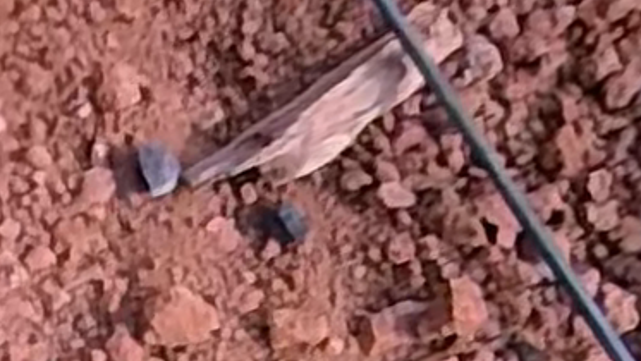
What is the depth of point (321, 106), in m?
0.52
